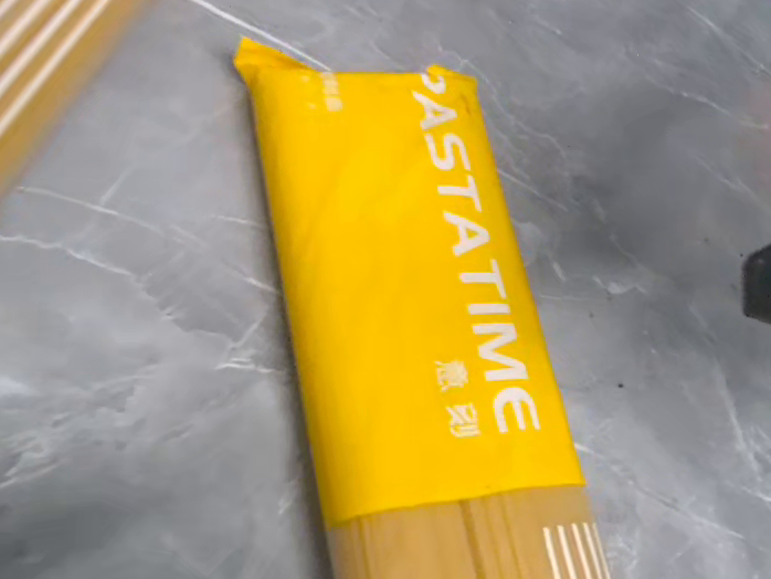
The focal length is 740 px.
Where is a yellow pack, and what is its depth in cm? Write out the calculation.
Pixel: (431, 395)
Endpoints: (370, 73), (453, 499)
Span in the image = √((453 - 370)² + (499 - 73)²) = 434 px
Actual span ≈ 13.3 cm
Depth = focal length × actual span / span in the image = 740 × 13.3 / 434 = 22.7 cm
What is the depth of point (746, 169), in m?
0.369
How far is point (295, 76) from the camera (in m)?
0.240
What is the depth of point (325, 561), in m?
0.203
